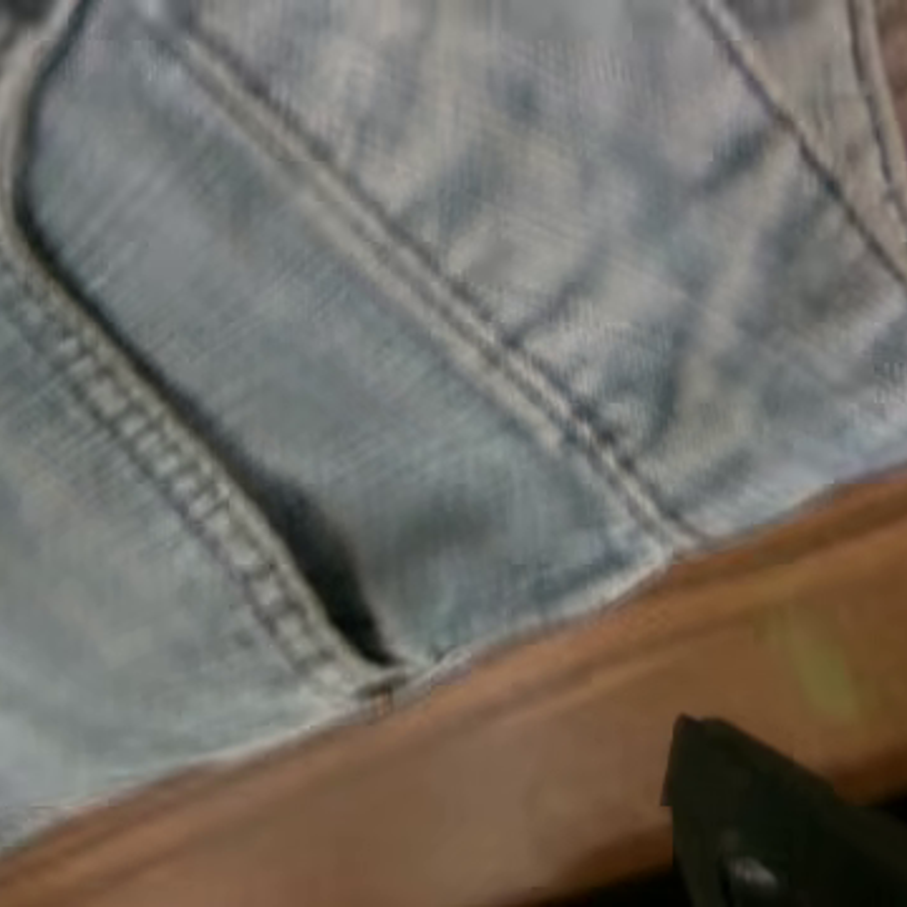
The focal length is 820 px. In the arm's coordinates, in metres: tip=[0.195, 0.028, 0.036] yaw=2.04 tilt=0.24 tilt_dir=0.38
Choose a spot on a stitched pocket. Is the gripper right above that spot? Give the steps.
Stitched pocket: at (374, 328)
Spot straight below the gripper: (350, 483)
Offset right in the picture ≈ 0.003 m
Offset up in the picture ≈ 0.029 m
Picture right, in the arm's axes = (cos(yaw), sin(yaw)) = (cos(2.04), sin(2.04)) = (-0.452, 0.892)
Picture up, in the arm's axes = (-sin(yaw), cos(yaw)) = (-0.892, -0.452)
Move = offset right × picture right + offset up × picture up = 0.003 × (-0.452, 0.892) + 0.029 × (-0.892, -0.452) = (-0.027, -0.010) m
Goal = tip + move = (0.195, 0.028) + (-0.027, -0.010) = (0.168, 0.018) m
Distance to move = √((-0.027)² + (-0.010)²) = 0.029 m
Lined up (within 0.02 m)? 0.029 ≥ 0.02, so no
